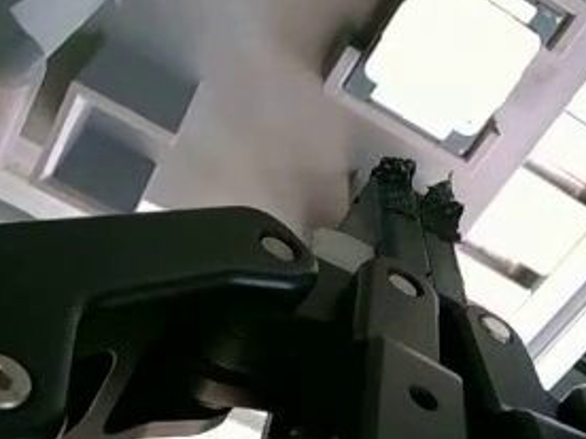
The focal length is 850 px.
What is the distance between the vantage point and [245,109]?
0.286 m

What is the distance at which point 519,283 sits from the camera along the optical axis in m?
0.323

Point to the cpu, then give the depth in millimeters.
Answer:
(461,43), 256 millimeters

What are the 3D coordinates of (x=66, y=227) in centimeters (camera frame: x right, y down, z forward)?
(-2.6, 0.1, 9.9)

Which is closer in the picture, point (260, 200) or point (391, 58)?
point (391, 58)

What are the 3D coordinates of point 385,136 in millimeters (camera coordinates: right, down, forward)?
(32, -28, 288)

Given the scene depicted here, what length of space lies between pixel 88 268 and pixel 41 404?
0.075 feet

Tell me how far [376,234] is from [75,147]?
158 millimetres

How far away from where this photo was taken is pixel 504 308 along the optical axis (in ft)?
1.073

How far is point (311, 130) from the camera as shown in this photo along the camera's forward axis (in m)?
0.289

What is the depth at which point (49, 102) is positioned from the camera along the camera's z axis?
291 millimetres

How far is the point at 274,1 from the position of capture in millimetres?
269

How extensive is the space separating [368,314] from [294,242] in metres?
0.017

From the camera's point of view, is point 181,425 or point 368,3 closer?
point 181,425

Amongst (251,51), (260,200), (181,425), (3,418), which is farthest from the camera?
(260,200)

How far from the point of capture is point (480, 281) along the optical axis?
32.3cm

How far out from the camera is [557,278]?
319 mm

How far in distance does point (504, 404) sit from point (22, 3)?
112mm
